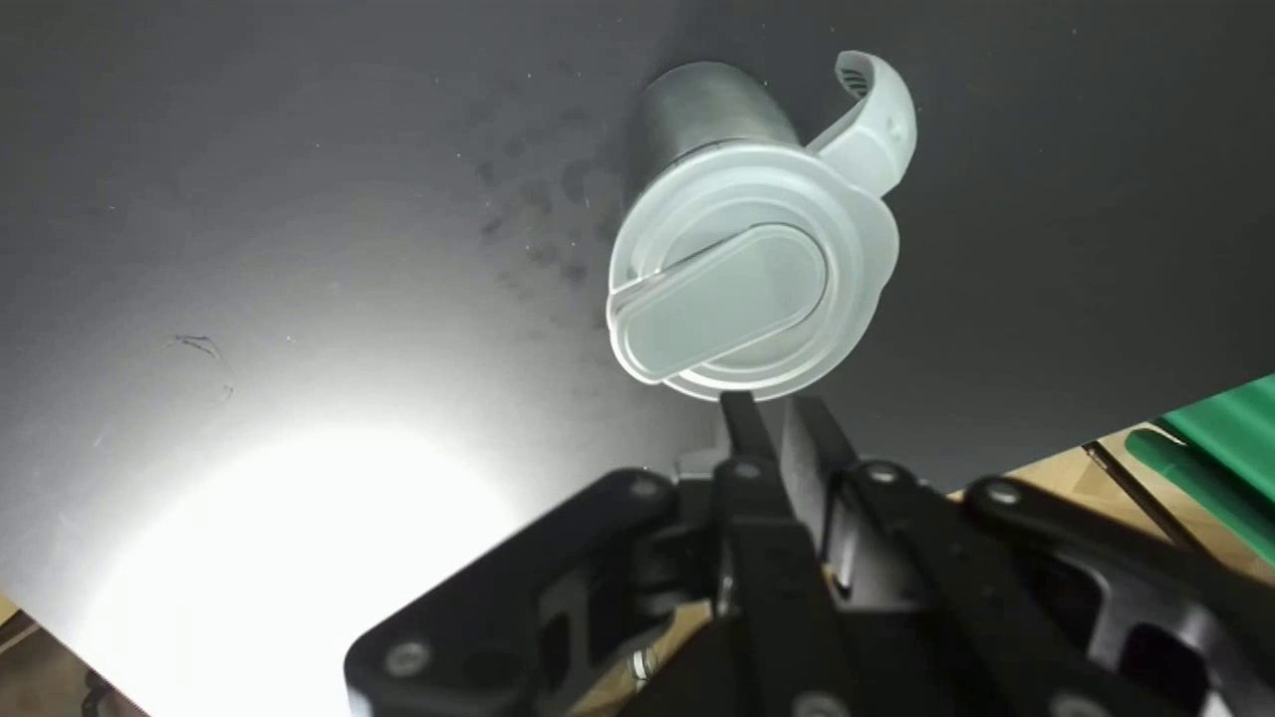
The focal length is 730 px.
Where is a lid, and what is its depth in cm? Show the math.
Position in the image: (754, 255)
Edges: (616, 355), (906, 166)
Apparent size = √((906 - 616)² + (355 - 166)²) = 346 px
Physical size ≈ 11.2 cm
Distance from the camera = focal length × physical size / apparent size = 730 × 11.2 / 346 = 23.6 cm
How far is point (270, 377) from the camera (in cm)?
52.4
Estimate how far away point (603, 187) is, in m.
0.46
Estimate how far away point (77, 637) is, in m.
0.65
